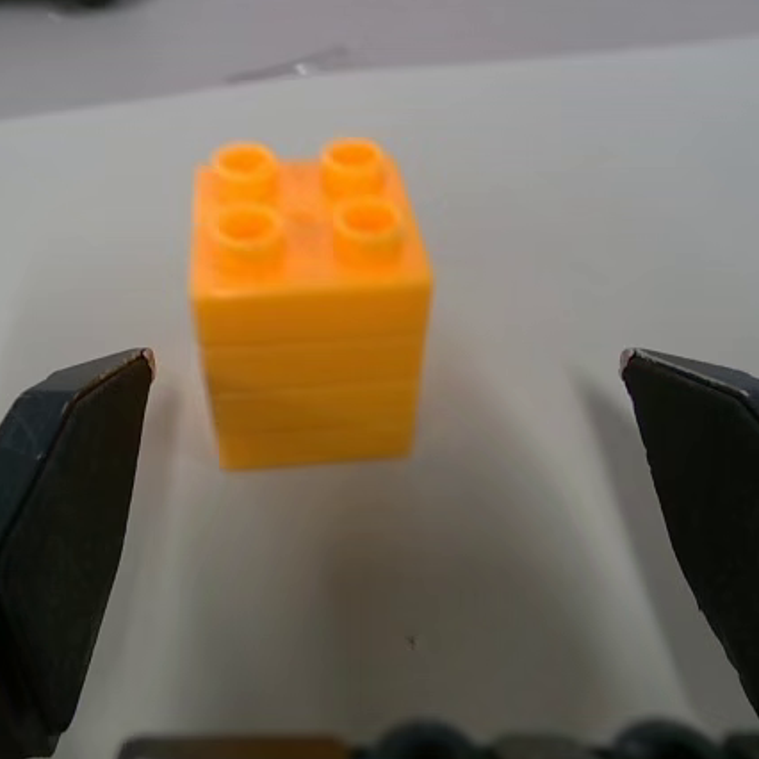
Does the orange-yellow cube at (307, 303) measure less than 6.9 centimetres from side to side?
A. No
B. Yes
B. Yes
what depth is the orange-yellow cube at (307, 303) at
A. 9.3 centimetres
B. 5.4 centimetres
A. 9.3 centimetres
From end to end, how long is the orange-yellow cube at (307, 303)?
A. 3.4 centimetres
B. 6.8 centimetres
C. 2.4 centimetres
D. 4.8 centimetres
D. 4.8 centimetres
